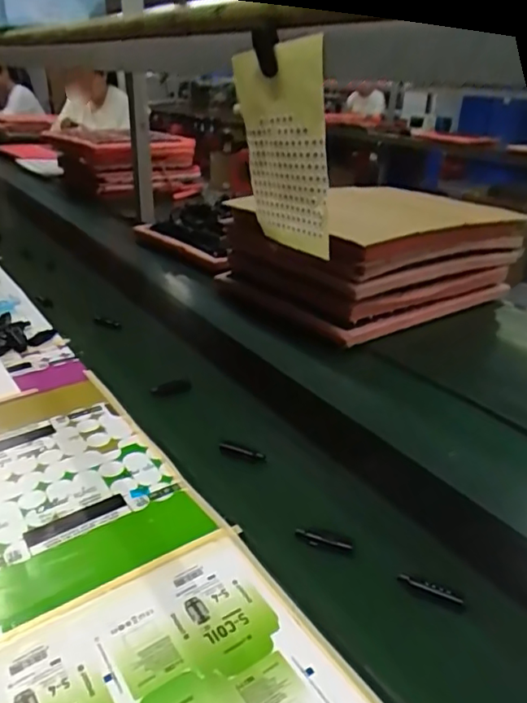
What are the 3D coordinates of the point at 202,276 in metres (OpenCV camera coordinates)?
(-0.141, -0.175, 1.313)

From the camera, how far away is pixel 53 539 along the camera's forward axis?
529mm

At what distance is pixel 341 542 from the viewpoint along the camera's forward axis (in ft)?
1.729

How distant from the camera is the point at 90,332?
3.207 ft

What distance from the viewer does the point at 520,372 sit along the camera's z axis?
1081mm

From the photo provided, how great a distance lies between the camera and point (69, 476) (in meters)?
0.607

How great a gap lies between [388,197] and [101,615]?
1.044m

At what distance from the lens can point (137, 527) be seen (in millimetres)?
540

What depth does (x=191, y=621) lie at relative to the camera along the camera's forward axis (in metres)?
0.455

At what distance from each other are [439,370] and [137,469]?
26.57 inches

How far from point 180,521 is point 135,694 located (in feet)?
0.547

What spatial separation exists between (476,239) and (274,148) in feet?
2.499

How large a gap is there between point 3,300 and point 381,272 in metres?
0.663

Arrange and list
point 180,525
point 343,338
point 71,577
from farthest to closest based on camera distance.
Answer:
point 343,338 → point 180,525 → point 71,577

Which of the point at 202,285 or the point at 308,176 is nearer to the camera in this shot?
the point at 308,176

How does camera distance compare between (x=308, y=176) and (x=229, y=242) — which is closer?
(x=308, y=176)

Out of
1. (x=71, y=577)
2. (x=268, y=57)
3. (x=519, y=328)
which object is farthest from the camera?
(x=519, y=328)

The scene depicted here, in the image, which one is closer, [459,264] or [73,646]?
[73,646]

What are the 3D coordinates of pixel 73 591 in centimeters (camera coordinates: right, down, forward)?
(-16.1, 20.3, 47.9)

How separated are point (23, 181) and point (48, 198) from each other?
4.77 inches

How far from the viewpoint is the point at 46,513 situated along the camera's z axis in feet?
1.842

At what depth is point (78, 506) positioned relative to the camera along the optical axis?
22.50 inches

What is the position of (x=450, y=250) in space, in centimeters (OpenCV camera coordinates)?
(32.9, -17.9, 99.5)
